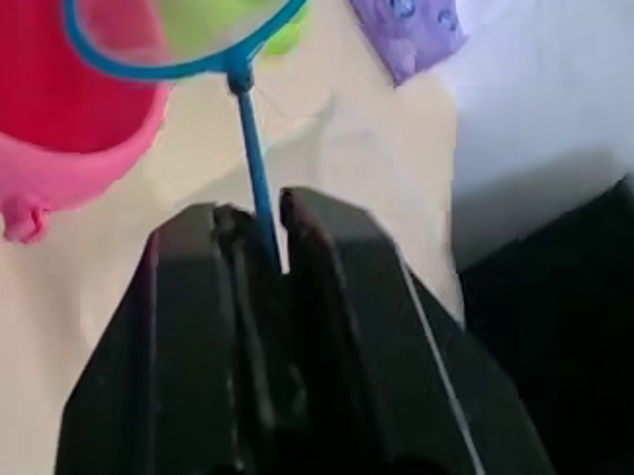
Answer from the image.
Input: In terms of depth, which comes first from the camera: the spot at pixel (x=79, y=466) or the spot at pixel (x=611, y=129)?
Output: The spot at pixel (x=79, y=466)
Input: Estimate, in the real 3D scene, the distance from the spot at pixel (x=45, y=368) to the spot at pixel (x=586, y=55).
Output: 73 centimeters
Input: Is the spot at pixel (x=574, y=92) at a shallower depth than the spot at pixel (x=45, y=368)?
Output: No
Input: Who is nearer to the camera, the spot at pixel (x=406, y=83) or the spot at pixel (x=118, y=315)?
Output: The spot at pixel (x=118, y=315)
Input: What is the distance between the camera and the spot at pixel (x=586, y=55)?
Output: 84 centimeters
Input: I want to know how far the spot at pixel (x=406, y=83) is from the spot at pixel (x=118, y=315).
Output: 73 centimeters
